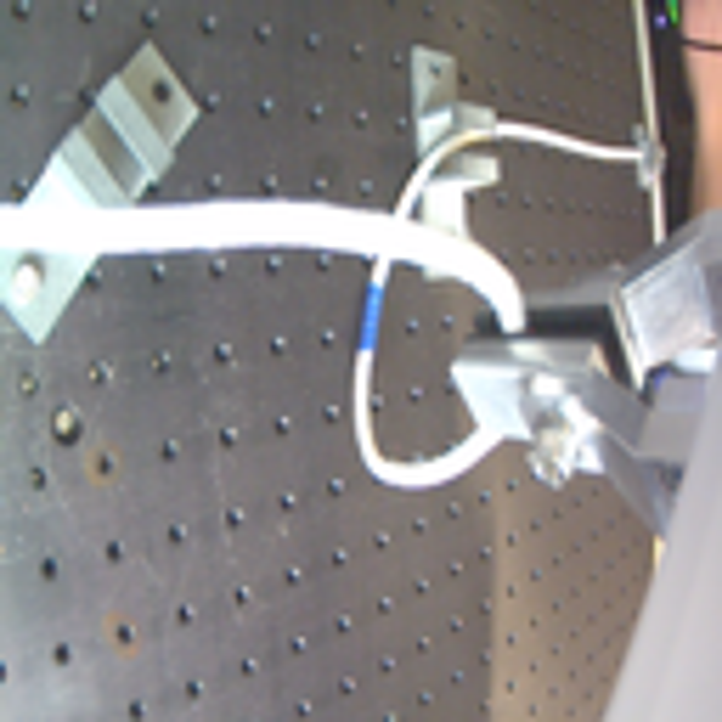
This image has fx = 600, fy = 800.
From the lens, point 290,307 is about 25.7 cm away.
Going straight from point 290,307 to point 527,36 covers 22.5 cm.
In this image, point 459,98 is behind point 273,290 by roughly 6.8 cm.
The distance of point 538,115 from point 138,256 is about 26.7 cm.
